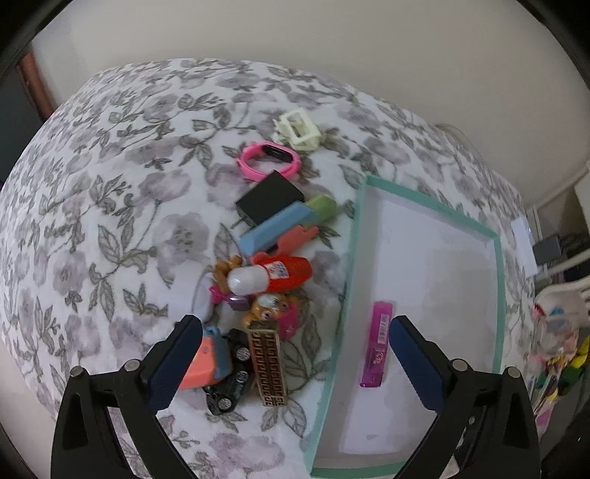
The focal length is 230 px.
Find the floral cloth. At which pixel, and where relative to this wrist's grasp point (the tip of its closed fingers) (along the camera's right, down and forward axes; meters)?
(111,220), offset (-0.206, -0.072, 0.062)

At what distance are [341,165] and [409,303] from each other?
17.4cm

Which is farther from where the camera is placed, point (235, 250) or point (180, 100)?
point (180, 100)

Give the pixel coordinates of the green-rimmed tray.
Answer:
[499, 295]

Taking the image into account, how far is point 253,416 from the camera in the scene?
15.8 cm

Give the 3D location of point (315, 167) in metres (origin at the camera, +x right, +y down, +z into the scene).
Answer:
(0.025, -0.098, 0.246)

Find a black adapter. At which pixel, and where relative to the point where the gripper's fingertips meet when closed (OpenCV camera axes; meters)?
(269, 198), offset (-0.021, -0.083, 0.064)

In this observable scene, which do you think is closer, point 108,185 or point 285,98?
point 108,185

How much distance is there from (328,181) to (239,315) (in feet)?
0.550

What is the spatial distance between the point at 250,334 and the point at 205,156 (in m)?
0.207

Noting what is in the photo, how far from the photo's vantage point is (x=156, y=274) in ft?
0.609

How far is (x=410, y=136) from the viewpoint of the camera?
0.297 metres

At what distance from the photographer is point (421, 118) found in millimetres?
325

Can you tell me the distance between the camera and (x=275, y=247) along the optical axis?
0.602 ft

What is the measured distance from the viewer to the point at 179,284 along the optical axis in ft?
0.611

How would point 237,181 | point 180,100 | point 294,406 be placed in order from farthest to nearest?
point 180,100 > point 237,181 > point 294,406

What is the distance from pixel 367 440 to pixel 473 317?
0.626ft

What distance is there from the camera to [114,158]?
214 mm

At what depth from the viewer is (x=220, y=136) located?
9.65 inches

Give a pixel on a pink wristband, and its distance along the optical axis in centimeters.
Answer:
(269, 161), 24.1 centimeters

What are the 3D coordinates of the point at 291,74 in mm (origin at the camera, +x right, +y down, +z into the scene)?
(-4, -323, 316)

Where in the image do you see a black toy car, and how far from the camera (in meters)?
(231, 383), 0.141 meters

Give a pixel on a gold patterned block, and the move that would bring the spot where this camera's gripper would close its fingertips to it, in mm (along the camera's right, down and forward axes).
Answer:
(268, 363), offset (-17, 41, 13)
